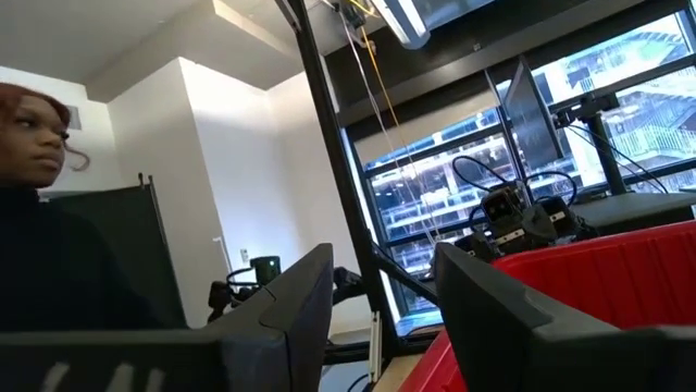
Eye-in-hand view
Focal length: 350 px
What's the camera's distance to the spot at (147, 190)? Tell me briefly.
Measured from the camera, the spot at (147, 190) is 197 cm away.

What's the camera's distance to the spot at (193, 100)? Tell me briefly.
Measured from the camera, the spot at (193, 100) is 284 cm away.

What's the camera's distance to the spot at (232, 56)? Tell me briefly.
Measured from the camera, the spot at (232, 56) is 306 cm away.

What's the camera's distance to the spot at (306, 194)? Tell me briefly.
Measured from the camera, the spot at (306, 194) is 355 cm away.

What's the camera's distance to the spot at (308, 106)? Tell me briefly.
Measured from the camera, the spot at (308, 106) is 353 cm away.

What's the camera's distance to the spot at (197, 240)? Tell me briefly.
Measured from the camera, the spot at (197, 240) is 281 cm away.

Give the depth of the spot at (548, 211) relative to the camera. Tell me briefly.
The depth of the spot at (548, 211) is 56 cm.

